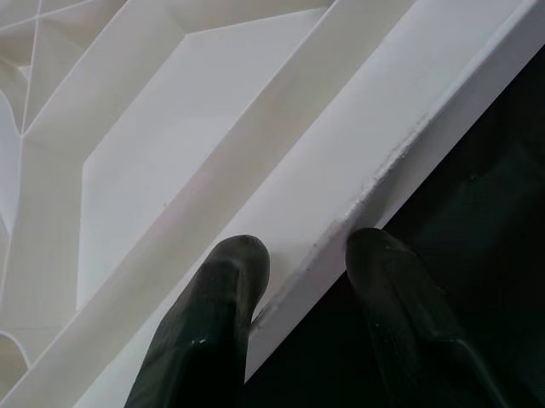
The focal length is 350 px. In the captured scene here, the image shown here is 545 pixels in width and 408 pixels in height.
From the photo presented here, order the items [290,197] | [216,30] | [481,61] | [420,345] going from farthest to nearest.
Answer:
[216,30], [290,197], [481,61], [420,345]

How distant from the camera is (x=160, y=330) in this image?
65 millimetres

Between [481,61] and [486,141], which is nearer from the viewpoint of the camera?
[481,61]

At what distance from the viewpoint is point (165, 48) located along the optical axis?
238 millimetres

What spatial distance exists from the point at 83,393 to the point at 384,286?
4.39 inches

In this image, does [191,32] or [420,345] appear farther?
[191,32]

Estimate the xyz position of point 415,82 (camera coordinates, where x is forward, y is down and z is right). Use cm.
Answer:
(9.7, -3.4, 3.9)

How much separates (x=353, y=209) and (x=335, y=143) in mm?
25

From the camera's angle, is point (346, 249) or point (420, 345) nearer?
point (420, 345)

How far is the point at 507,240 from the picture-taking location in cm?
10.2

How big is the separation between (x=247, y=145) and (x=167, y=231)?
0.130 feet

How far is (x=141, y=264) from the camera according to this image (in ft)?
0.381

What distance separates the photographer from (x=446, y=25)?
96 mm

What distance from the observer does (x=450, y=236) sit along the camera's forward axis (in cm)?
10.8

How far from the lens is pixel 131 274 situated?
0.382 feet

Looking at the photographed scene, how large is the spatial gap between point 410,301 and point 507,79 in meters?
0.076

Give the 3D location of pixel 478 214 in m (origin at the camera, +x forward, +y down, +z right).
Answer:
(0.107, 0.003, 0.062)

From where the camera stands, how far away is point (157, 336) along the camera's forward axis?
0.064 m

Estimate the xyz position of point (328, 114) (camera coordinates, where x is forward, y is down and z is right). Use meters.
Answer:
(0.112, -0.029, 0.017)

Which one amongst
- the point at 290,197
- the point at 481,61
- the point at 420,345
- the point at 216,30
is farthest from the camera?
the point at 216,30

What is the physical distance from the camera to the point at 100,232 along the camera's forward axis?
0.194m

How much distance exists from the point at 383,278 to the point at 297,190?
44 mm

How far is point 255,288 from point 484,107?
85mm
